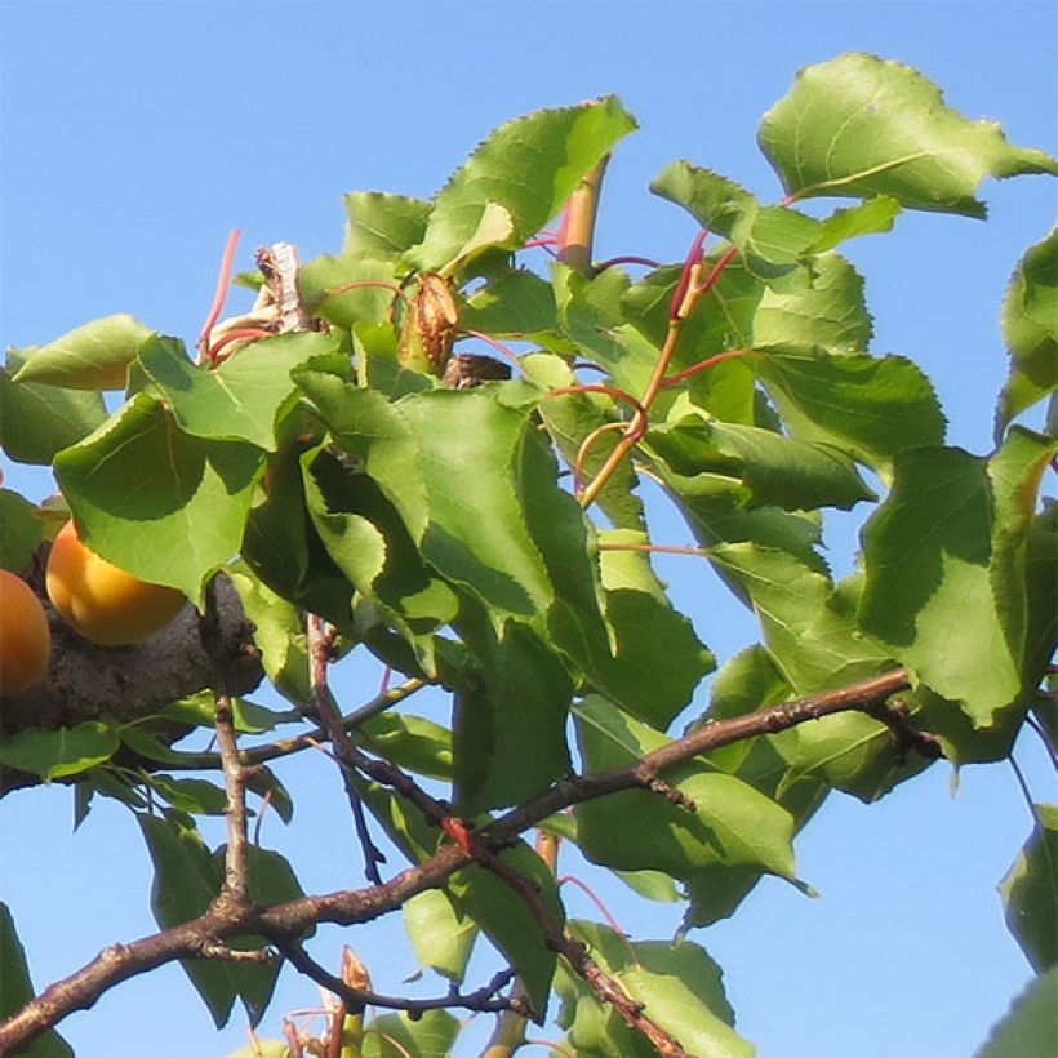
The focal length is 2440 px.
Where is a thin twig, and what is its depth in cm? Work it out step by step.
Pixel: (339, 741)
Opposite edges: (309, 617), (376, 883)
Apparent size = √((376 − 309)² + (883 − 617)²) = 274 px
True size ≈ 8.3 cm
Distance = focal length × true size / apparent size = 2440 × 8.3 / 274 = 73.9 cm
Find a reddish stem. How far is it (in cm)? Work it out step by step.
Pixel: (219, 293)
Opposite edges: (200, 360), (236, 229)
Apparent size = √((236 − 200)² + (360 − 229)²) = 136 px
True size ≈ 4.0 cm
Distance = focal length × true size / apparent size = 2440 × 4.0 / 136 = 71.8 cm
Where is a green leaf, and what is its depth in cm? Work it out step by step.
Pixel: (939, 579)
Opposite edges: (916, 450), (976, 724)
Apparent size = √((976 − 916)² + (724 − 450)²) = 280 px
True size ≈ 7.6 cm
Distance = focal length × true size / apparent size = 2440 × 7.6 / 280 = 66.2 cm
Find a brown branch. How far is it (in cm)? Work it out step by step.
Pixel: (227, 761)
Opposite edges: (209, 583), (243, 903)
Apparent size = √((243 − 209)² + (903 − 583)²) = 322 px
True size ≈ 9.2 cm
Distance = focal length × true size / apparent size = 2440 × 9.2 / 322 = 69.7 cm
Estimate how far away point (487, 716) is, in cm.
69.7
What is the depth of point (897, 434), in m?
0.705
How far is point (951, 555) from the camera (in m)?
0.669
